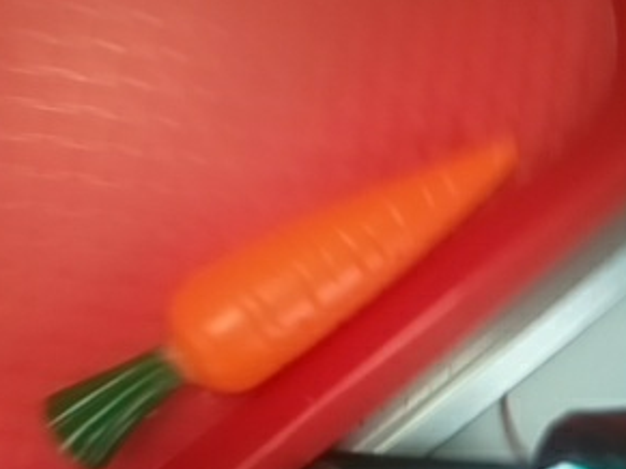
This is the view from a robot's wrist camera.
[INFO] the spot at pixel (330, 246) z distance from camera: 178 mm
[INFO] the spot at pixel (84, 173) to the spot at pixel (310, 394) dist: 82 mm
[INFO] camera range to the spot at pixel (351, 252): 178 mm
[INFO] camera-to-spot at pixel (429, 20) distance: 199 mm
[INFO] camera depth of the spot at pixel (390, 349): 174 mm
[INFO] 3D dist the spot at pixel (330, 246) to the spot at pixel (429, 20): 71 mm
